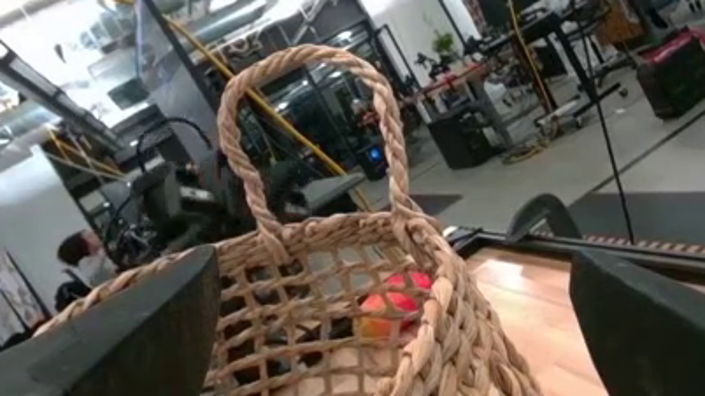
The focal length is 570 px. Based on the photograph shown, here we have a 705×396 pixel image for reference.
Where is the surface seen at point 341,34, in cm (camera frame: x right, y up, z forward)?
(-10.9, 158.5, 540.2)

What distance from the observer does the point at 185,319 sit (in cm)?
8.8

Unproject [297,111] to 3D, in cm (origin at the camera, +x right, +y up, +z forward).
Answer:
(-55.2, 87.2, 564.5)

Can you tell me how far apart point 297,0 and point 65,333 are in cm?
558.5

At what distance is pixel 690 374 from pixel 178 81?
3.959 feet

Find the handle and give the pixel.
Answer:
(391, 130)

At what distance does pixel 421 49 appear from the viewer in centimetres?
533.2

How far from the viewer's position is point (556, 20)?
15.027 feet

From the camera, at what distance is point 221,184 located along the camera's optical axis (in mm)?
637

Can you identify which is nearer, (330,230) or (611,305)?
(611,305)

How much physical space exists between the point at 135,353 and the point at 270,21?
5607 millimetres

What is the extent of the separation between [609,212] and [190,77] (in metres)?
2.478

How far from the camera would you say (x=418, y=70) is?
17.564 feet

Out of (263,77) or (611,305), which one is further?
(263,77)

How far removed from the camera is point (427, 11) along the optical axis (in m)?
5.292

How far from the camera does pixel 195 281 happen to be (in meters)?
0.091

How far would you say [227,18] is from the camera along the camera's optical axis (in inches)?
210.36

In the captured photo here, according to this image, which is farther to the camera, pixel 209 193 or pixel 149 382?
pixel 209 193
